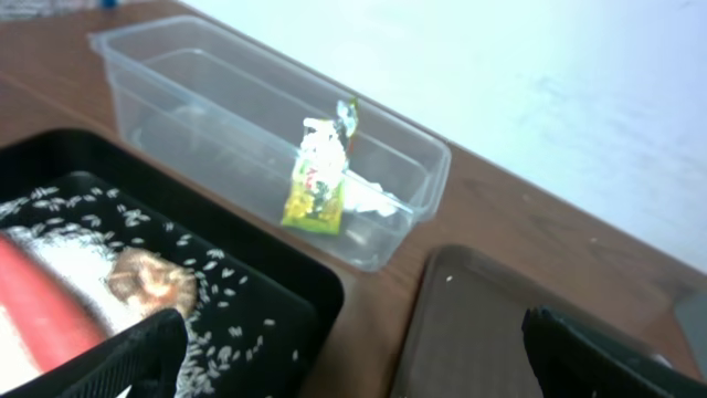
- left or right for the black tray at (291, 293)
= left
- What is the forward (approach-axis) distance from the jaw tips to the black tray? Measure in centimetres. A rough figure will do. Leave out the unit.
= 16
